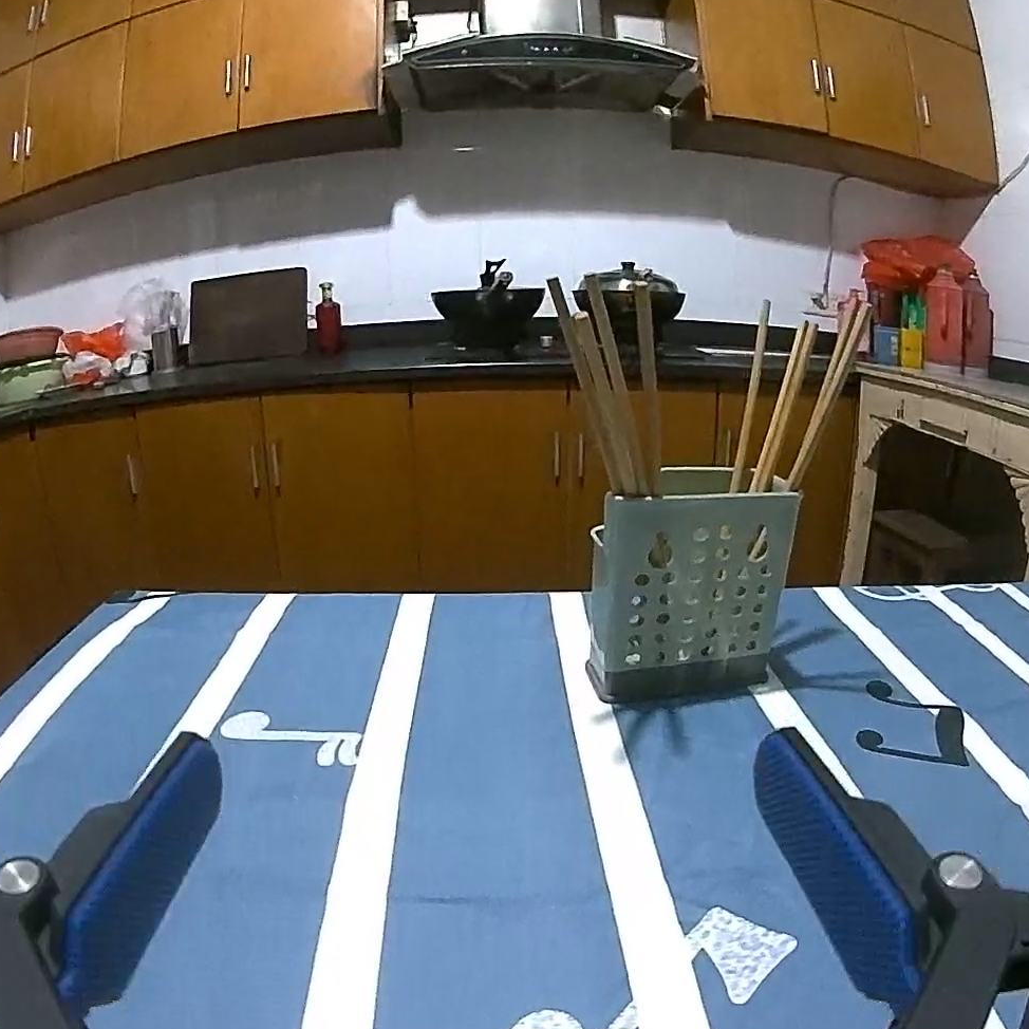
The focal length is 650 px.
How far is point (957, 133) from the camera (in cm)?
134.6
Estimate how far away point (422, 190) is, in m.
1.819
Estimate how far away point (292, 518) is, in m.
1.609
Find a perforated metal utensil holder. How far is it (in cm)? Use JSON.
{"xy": [689, 568], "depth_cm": 39.0}
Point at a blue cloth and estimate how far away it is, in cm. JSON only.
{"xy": [501, 921], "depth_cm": 25.5}
